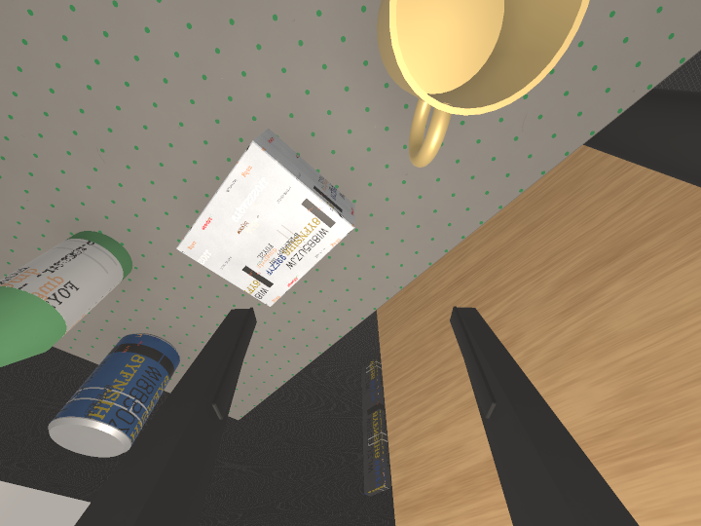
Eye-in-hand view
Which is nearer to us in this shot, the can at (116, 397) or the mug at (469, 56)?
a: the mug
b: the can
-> a
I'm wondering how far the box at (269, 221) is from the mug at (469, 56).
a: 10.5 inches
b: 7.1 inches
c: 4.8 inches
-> b
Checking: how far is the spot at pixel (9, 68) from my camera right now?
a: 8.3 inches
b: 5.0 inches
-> a
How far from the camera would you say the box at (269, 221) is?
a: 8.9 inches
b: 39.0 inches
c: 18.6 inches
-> a
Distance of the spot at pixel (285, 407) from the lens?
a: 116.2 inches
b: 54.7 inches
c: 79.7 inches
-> c
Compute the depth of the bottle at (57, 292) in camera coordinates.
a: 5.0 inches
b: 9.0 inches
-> b
